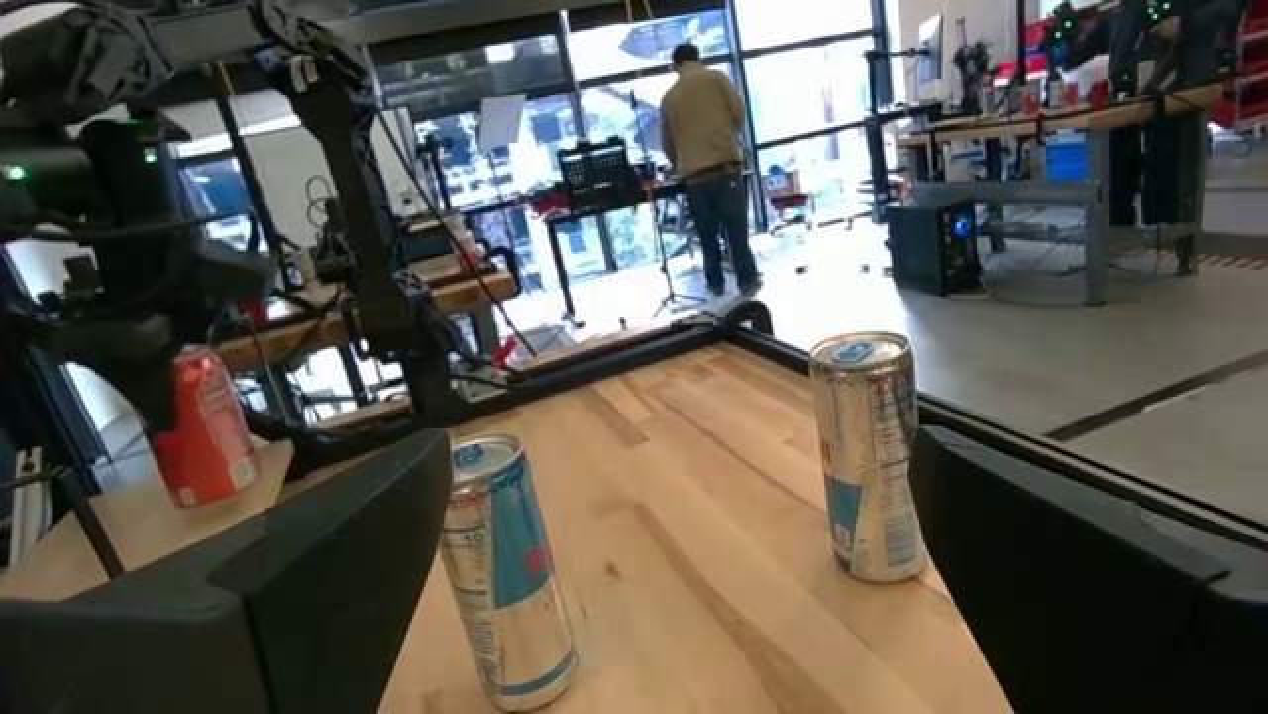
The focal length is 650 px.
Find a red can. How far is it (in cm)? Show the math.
Location: (205, 455)
Edge pixels: (174, 362), (220, 499)
Span in pixels = sqrt((220 - 174)^2 + (499 - 362)^2) = 145 px
Actual span ≈ 11.4 cm
Distance from the camera = focal length * actual span / span in pixels = 650 * 11.4 / 145 = 51.1 cm
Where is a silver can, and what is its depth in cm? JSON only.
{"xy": [860, 363], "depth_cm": 32.6}
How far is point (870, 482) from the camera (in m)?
0.341
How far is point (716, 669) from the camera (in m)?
0.333
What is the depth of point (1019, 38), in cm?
300.2
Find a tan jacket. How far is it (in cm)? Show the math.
Location: (702, 108)
Edge pixels: (702, 66), (702, 169)
Span in pixels = 169 - 66 = 103 px
Actual span ≈ 52.6 cm
Distance from the camera = focal length * actual span / span in pixels = 650 * 52.6 / 103 = 331.9 cm
